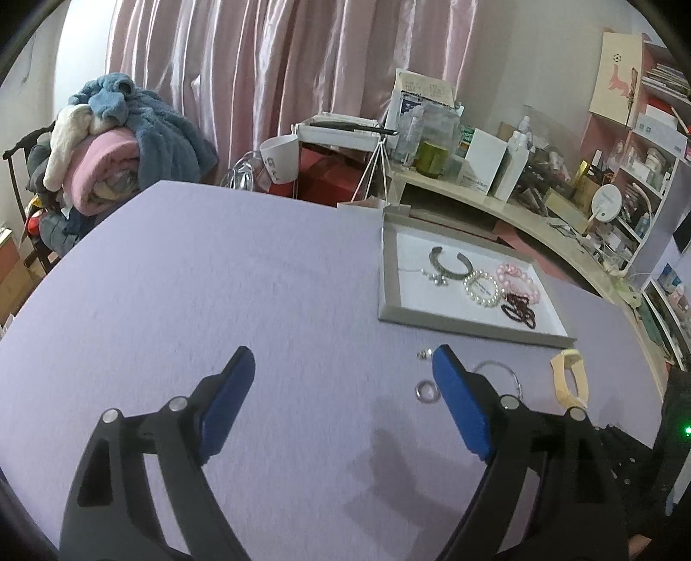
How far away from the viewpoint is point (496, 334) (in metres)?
0.263

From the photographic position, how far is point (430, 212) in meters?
0.729

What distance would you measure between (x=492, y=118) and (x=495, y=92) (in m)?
0.119

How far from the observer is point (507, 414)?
0.064 meters

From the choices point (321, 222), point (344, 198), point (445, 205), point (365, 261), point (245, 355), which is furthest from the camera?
point (445, 205)

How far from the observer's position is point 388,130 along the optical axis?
23.23 inches

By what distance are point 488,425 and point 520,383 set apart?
0.234m

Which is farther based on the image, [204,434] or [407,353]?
[407,353]

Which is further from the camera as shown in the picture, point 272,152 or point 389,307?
point 272,152

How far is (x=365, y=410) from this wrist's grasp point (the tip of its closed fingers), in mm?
96

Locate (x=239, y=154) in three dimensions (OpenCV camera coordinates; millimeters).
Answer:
(-436, -530, 946)

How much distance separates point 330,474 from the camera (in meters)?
0.153

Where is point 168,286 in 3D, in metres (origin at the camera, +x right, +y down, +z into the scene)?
(-0.195, 0.004, 0.248)

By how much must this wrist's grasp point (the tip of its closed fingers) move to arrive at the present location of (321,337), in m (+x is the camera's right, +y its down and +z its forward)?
(-0.021, 0.016, 0.112)

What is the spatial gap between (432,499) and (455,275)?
0.275 m

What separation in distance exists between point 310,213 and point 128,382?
336 mm

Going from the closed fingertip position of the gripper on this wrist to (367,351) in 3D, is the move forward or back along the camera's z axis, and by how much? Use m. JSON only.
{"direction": "forward", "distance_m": 0.108}

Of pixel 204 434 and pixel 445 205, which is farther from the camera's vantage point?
pixel 445 205

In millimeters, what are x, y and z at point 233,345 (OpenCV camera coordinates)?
(-99, 56, 218)

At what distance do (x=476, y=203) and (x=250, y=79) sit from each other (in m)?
0.901

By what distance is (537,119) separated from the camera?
0.724 metres

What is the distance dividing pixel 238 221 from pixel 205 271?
10.9cm

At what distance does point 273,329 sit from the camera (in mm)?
238

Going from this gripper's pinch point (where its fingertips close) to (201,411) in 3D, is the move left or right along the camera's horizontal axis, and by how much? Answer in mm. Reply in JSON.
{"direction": "left", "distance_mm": 44}

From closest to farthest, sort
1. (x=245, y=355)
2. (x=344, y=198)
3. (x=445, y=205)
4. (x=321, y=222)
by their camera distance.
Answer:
(x=245, y=355), (x=321, y=222), (x=344, y=198), (x=445, y=205)

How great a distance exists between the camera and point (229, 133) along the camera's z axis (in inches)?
34.66

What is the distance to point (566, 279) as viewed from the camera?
0.591 metres
